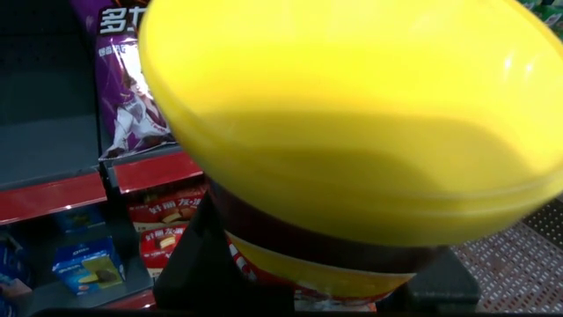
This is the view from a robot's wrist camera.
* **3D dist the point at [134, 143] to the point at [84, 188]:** 0.086 m
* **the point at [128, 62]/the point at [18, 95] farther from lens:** The point at [18, 95]
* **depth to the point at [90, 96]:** 0.477 m
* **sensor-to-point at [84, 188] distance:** 0.375 m
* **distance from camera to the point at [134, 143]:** 0.380 m
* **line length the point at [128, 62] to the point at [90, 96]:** 0.180 m
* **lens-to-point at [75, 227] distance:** 0.697 m
